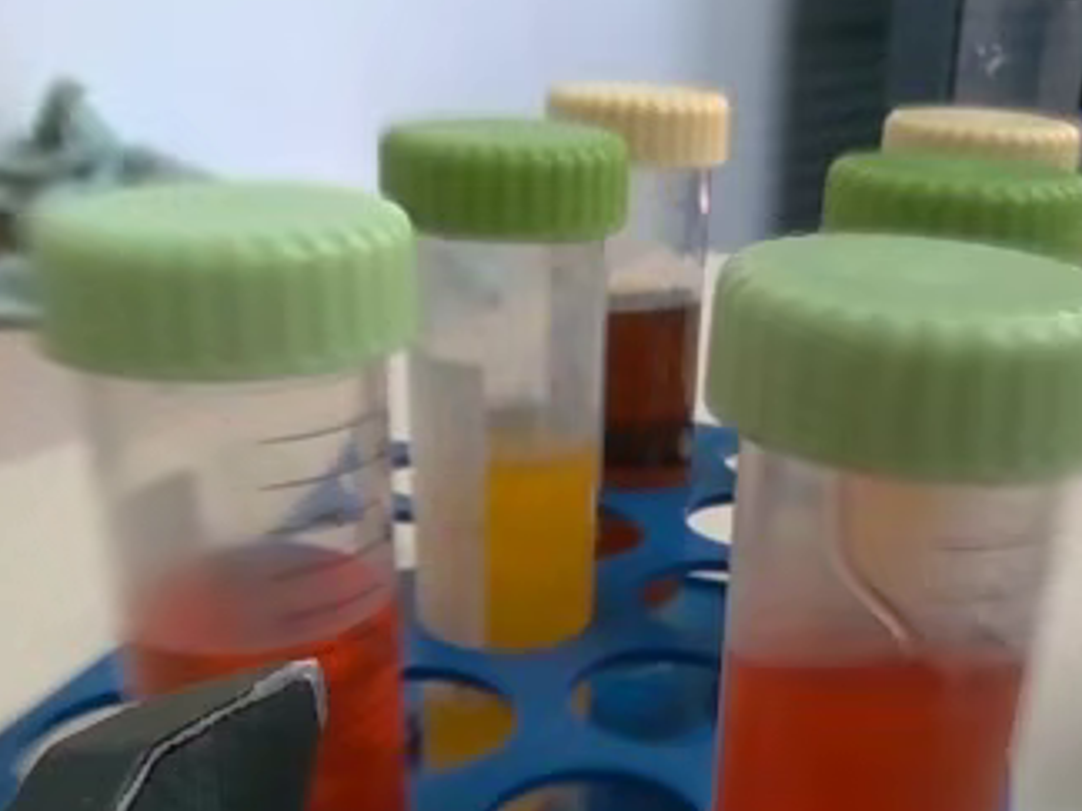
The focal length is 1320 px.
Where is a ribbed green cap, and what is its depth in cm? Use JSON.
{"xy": [178, 278], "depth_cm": 11.3}
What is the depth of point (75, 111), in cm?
55.7
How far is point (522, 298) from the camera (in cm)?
18.4
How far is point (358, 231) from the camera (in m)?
0.12
